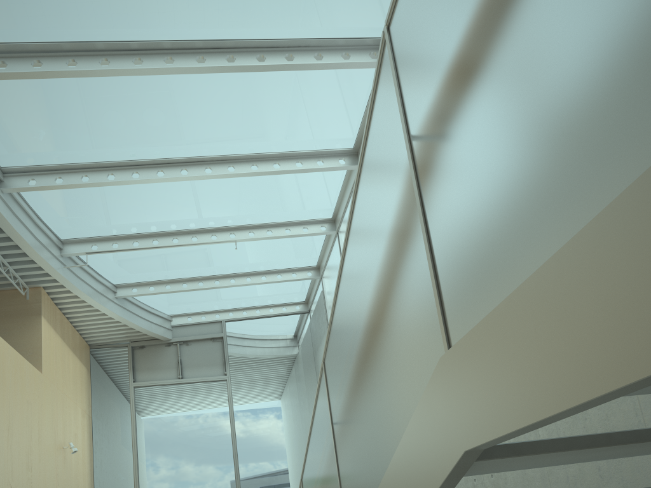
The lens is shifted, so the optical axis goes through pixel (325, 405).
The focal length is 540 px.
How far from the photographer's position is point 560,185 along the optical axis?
86 centimetres

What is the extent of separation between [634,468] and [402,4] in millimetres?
2453

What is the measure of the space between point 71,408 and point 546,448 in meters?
9.52

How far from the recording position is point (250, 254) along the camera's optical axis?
9.66 meters

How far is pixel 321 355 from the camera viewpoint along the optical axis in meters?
11.2

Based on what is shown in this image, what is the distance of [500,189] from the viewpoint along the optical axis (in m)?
1.04

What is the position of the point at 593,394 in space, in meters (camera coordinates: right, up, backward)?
(0.40, 0.02, -0.80)

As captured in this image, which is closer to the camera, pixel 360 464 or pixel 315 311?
pixel 360 464

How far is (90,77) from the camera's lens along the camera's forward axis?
5.44 metres

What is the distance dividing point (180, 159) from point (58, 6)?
2.27 metres

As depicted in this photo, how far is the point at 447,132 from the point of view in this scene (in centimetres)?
124

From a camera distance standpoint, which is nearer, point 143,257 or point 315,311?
point 143,257

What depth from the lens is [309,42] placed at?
18.1 ft

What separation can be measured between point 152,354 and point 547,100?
37.4 feet

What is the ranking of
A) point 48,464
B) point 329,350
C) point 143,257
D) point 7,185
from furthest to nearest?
point 143,257 → point 48,464 → point 7,185 → point 329,350

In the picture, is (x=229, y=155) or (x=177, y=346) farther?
(x=177, y=346)

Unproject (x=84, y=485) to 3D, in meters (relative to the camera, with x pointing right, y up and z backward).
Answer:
(-4.42, -1.46, -9.90)

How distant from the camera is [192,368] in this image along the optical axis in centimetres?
1158

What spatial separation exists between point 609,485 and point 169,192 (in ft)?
22.1

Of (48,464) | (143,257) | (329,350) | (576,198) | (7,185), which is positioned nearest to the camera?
(576,198)

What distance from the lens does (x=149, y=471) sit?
10863mm

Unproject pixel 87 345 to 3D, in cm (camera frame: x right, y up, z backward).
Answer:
(-488, 122, -1107)

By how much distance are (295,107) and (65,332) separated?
5723 mm
